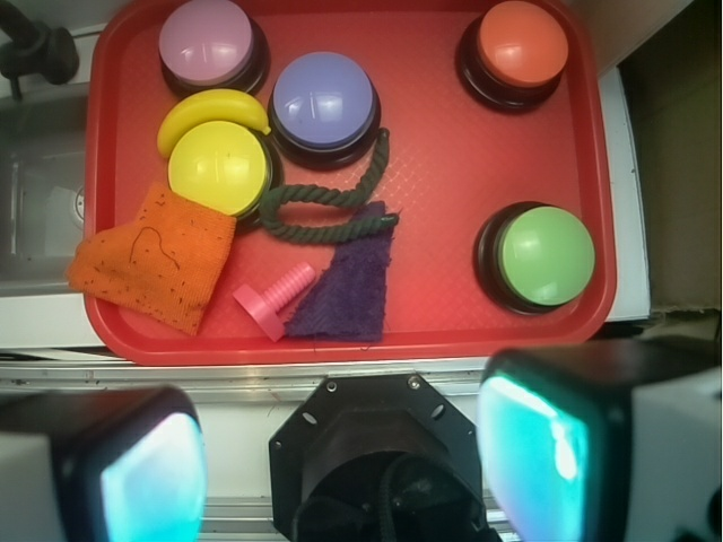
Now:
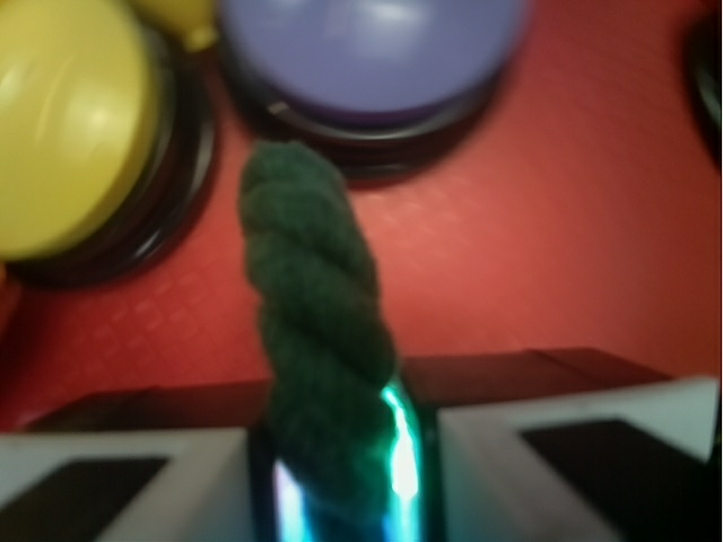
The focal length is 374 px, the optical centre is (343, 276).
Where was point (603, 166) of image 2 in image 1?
[431, 123]
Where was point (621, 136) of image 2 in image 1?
[436, 108]
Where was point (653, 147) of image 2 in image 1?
[451, 107]
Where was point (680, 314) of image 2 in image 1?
[483, 169]
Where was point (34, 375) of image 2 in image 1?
[237, 271]
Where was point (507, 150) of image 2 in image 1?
[391, 130]
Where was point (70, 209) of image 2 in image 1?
[253, 192]
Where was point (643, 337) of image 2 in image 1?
[469, 183]
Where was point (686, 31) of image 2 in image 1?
[459, 46]
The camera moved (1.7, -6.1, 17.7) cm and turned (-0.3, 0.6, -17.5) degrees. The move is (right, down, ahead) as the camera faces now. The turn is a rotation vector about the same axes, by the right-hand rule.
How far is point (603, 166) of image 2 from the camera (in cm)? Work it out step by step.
In image 1: (431, 123)
Lens distortion: too large to triangulate
Estimated depth ≈ 11.2 cm
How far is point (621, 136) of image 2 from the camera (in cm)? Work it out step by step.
In image 1: (436, 108)
Lens distortion: too large to triangulate
Estimated depth ≈ 11.2 cm
